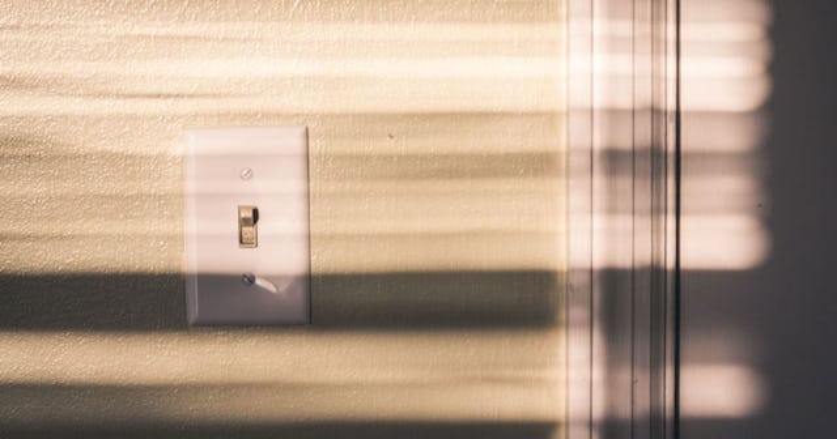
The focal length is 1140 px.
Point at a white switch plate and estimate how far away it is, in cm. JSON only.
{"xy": [217, 226], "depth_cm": 66.1}
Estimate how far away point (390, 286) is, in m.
0.671
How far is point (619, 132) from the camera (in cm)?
64.4
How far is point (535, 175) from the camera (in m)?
0.670
